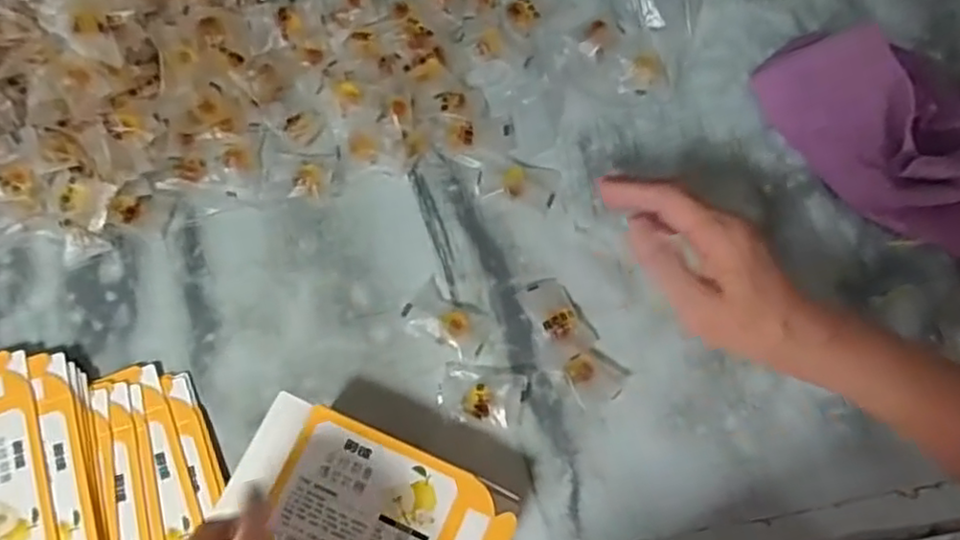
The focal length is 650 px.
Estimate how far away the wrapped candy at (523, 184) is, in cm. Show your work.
Opposite edges: (477, 172), (557, 190)
Real size ≈ 5.7 cm
Apparent size = √((557 - 477)² + (190 - 172)²) = 82 px
Distance from the camera = focal length × real size / apparent size = 650 × 5.7 / 82 = 45.2 cm
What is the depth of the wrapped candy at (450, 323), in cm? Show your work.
Opposite edges: (408, 302), (481, 351)
Real size ≈ 5.9 cm
Apparent size = √((481 - 408)² + (351 - 302)²) = 88 px
Distance from the camera = focal length × real size / apparent size = 650 × 5.9 / 88 = 43.6 cm
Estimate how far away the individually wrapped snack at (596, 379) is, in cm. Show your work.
Opposite edges: (566, 360), (618, 396)
Real size ≈ 4.1 cm
Apparent size = √((618 - 566)² + (396 - 360)²) = 63 px
Distance from the camera = focal length × real size / apparent size = 650 × 4.1 / 63 = 42.3 cm
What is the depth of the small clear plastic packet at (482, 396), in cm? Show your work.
Opposite edges: (440, 382), (521, 404)
Real size ≈ 5.4 cm
Apparent size = √((521 - 440)² + (404 - 382)²) = 84 px
Distance from the camera = focal length × real size / apparent size = 650 × 5.4 / 84 = 41.8 cm
